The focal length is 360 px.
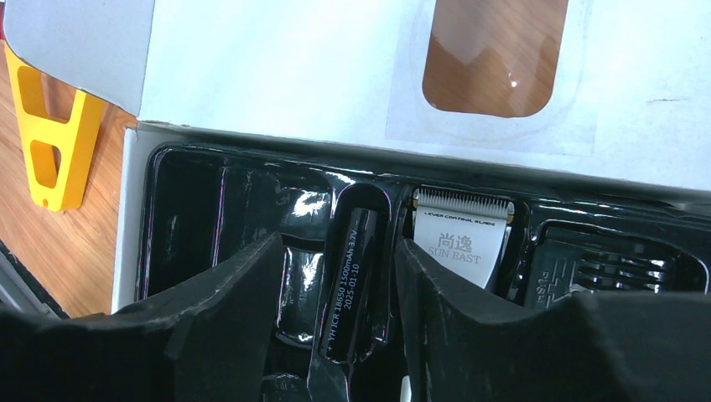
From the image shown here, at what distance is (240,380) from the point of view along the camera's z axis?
9.4 cm

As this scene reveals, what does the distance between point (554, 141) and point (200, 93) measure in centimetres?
15.1

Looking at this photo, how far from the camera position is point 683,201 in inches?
4.58

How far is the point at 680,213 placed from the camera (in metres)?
0.12

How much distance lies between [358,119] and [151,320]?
105 millimetres

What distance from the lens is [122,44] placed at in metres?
0.17

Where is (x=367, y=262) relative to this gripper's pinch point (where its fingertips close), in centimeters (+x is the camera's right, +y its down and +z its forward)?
(1.3, 1.0, 1.0)

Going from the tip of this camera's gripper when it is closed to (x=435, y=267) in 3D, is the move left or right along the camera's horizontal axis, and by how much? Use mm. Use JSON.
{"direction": "right", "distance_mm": 30}

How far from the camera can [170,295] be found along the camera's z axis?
0.277 ft

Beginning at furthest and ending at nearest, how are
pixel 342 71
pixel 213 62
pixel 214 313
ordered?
pixel 213 62, pixel 342 71, pixel 214 313

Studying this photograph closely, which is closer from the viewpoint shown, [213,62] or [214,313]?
[214,313]

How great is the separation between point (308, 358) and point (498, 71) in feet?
0.49

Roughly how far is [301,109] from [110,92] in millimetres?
93

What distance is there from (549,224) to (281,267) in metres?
0.10

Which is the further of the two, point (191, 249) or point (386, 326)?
point (191, 249)

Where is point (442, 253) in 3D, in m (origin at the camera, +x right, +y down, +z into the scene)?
(0.039, 0.023, 0.153)

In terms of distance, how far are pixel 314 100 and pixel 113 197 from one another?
0.21 metres

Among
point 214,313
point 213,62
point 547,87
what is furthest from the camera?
point 213,62

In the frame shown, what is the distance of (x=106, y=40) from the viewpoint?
0.524ft

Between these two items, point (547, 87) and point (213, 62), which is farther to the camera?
point (213, 62)

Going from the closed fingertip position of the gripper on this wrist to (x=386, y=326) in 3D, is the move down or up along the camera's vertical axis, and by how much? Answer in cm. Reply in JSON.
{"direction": "down", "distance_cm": 3.8}

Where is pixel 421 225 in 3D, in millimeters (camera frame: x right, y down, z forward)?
(30, 12, 158)

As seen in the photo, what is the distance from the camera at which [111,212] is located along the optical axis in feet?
0.91

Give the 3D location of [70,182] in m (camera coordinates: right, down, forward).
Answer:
(-0.213, -0.013, 0.270)

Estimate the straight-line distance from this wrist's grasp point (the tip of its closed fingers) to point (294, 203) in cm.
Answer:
4.1

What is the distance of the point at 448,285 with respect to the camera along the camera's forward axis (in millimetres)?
91

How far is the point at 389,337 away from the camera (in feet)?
0.52
